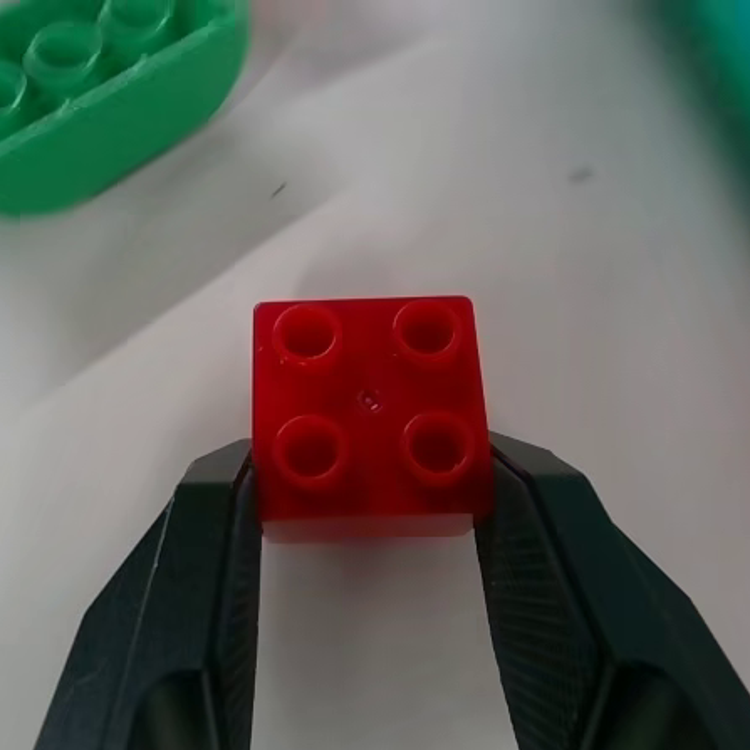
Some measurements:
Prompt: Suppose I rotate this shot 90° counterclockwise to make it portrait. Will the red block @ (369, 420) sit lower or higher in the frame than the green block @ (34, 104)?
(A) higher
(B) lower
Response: A

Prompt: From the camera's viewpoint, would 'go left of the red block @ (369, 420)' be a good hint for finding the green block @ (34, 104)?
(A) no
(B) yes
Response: B

